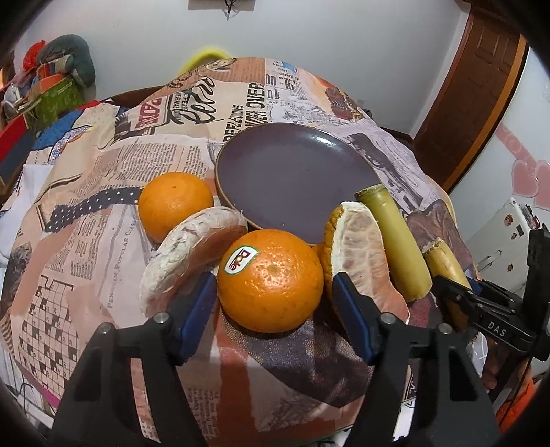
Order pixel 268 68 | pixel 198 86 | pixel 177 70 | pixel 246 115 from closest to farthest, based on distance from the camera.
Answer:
1. pixel 246 115
2. pixel 198 86
3. pixel 268 68
4. pixel 177 70

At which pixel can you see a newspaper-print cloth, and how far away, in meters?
(103, 213), 0.150 meters

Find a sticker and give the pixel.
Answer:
(238, 260)

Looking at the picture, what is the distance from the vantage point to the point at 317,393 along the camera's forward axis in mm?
102

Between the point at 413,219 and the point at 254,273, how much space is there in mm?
232

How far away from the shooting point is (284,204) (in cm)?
20.9

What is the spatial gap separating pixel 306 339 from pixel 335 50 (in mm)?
1741

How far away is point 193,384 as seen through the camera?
9.4cm

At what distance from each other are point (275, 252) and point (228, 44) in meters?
1.499

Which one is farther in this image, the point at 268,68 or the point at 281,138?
the point at 268,68

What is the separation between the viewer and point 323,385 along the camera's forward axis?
10.6cm

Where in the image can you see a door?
(481, 89)

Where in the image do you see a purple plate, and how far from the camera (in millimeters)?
(296, 175), 239 millimeters

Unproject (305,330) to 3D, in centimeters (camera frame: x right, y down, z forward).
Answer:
(2.1, 7.5, 13.2)

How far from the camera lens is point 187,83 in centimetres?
47.2

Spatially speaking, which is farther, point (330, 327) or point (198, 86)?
point (198, 86)

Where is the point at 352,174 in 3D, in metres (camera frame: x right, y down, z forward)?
(0.097, -0.060, 0.252)

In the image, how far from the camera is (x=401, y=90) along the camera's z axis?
4.811 feet

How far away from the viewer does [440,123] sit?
4.831ft

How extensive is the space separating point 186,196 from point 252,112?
1.030 feet

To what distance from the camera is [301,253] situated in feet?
0.383
